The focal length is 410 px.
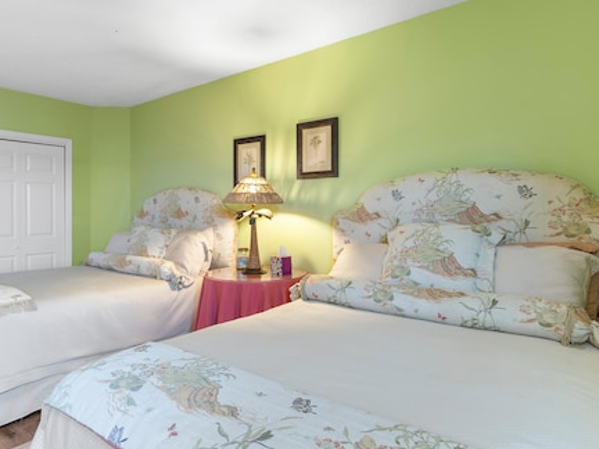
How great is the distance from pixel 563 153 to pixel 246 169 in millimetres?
2094

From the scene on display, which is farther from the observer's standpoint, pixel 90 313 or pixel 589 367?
pixel 90 313

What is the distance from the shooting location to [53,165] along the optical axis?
3924 mm

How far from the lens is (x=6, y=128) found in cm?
355

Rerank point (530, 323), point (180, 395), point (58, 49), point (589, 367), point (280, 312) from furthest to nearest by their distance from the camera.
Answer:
point (58, 49)
point (280, 312)
point (530, 323)
point (589, 367)
point (180, 395)

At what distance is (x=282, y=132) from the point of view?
3.13 meters

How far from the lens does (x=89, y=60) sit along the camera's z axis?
9.79 feet

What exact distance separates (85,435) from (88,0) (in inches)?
86.4

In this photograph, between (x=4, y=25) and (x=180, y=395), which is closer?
(x=180, y=395)

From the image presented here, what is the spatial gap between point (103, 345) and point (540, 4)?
3.01 m

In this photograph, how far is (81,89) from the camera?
3.64 metres

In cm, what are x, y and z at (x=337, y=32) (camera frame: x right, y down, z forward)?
(23, -122, 267)

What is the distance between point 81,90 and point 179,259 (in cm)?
200

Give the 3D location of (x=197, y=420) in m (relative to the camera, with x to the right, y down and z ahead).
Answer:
(-0.22, 0.42, 0.87)

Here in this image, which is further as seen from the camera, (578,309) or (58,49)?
(58,49)

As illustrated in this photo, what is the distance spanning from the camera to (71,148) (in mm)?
4050

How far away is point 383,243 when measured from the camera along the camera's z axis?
2500mm

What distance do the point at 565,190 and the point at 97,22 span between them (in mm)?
2699

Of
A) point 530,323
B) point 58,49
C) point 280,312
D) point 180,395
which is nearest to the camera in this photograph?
point 180,395

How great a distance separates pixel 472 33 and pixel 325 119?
0.98m

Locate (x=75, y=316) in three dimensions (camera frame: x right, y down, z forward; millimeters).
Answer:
(-1298, 533, 2280)

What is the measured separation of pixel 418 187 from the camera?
244 centimetres

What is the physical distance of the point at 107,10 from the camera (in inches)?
89.5
